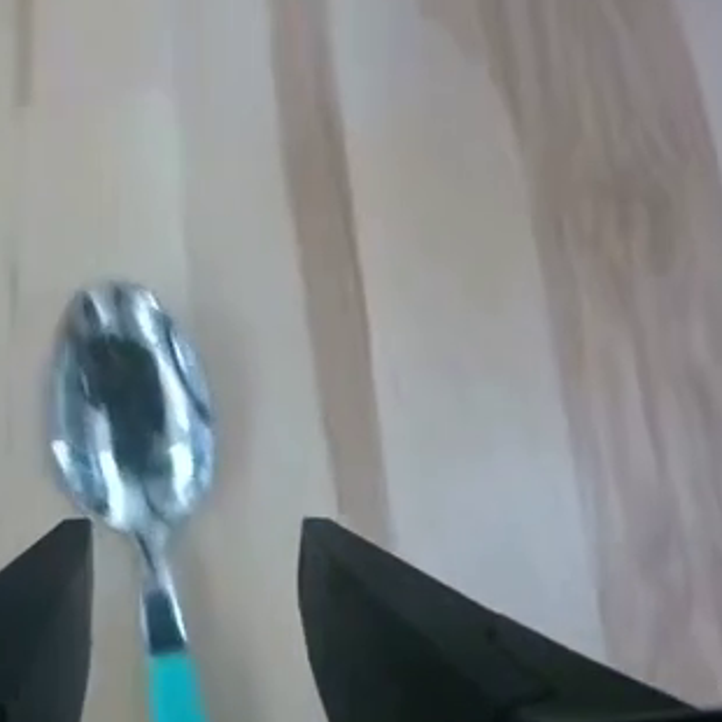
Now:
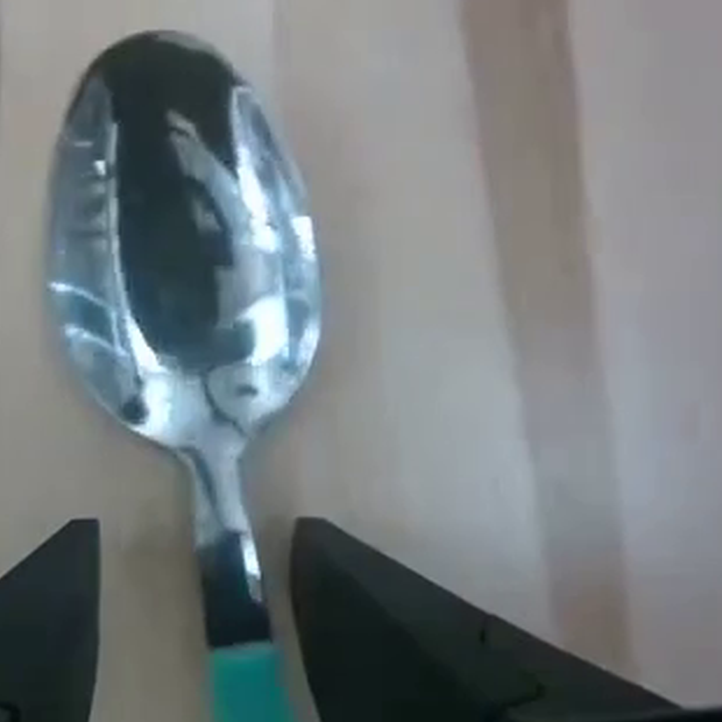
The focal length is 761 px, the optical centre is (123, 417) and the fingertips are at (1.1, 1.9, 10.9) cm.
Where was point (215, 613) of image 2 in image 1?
[154, 635]
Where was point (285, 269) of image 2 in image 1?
[191, 427]
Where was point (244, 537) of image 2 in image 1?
[170, 593]
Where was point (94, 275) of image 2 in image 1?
[77, 426]
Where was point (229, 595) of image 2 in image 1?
[162, 625]
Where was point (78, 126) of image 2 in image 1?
[69, 336]
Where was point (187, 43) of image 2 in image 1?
[135, 290]
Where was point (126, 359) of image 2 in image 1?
[97, 476]
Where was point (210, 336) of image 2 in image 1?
[148, 464]
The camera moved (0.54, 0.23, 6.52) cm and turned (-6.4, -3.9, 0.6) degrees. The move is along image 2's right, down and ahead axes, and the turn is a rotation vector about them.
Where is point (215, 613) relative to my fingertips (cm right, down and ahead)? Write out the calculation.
Same point in image 1: (154, 635)
Lens distortion: small
Without the rotation = (154, 635) rotated by (6.4, 3.9, -0.6) degrees = (207, 546)
Disparity in y = 546 − 613 = -67 px
Pixels from centre = 546 − 417 = 129 px
Depth = (focal length × move down − pixels from centre × move ahead) ÷ disparity = (761 × 0.23 − 129 × 6.52) ÷ (-67) = (175.03 − 841.08) ÷ (-67) = -666.05 ÷ (-67) = 9.9 cm
Right of the camera = (x − centre x) × depth ÷ focal length = (215 − 123) × 9.9 ÷ 761 = 1.2 cm
Down from the camera = (y − centre y) × depth ÷ focal length = (613 − 417) × 9.9 ÷ 761 = 2.5 cm
From the fingertips = (right, down, depth) − fingertips = (1.2, 2.5, 9.9) − (1.1, 1.9, 10.9) = (0.1, 0.6, -1.0) cm
Between the fingers? yes
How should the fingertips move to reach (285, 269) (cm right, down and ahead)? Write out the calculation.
Same point in image 1: (191, 427)
Lens distortion: small
Without the rotation = (191, 427) rotated by (6.4, 3.9, -0.6) degrees = (244, 340)
Disparity in y = 340 − 269 = 71 px
Pixels from centre = 340 − 417 = -77 px
Depth = (focal length × move down − pixels from centre × move ahead) ÷ disparity = (761 × 0.23 − (-77) × 6.52) ÷ 71 = (175.03 − (-502.04)) ÷ 71 = 677.07 ÷ 71 = 9.5 cm
Right of the camera = (x − centre x) × depth ÷ focal length = (285 − 123) × 9.5 ÷ 761 = 2.0 cm
Down from the camera = (y − centre y) × depth ÷ focal length = (269 − 417) × 9.5 ÷ 761 = -1.8 cm
From the fingertips = (right, down, depth) − fingertips = (2.0, -1.8, 9.5) − (1.1, 1.9, 10.9) = (0.9, -3.7, -1.4) cm
Between the fingers? no
